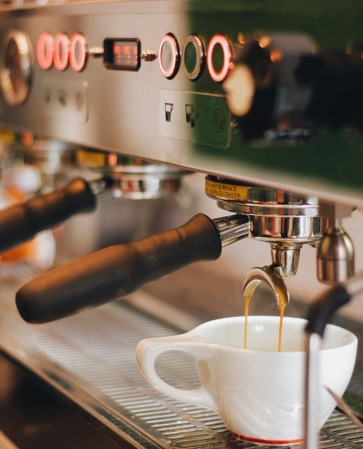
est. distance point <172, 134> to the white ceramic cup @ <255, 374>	141 millimetres
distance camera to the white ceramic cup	518 millimetres
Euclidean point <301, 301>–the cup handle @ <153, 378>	151 millimetres
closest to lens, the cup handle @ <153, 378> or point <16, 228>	the cup handle @ <153, 378>
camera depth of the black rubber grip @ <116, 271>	509 millimetres
